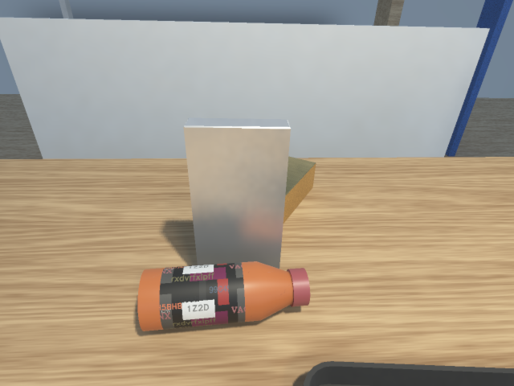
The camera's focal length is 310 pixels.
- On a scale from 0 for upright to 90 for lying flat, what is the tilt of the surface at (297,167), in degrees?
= 90
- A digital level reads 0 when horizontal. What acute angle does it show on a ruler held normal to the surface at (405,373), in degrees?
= 0
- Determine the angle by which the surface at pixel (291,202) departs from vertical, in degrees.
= 0
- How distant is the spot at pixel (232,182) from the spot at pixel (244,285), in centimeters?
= 8
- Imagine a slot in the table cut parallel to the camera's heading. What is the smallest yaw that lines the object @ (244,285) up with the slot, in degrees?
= 82
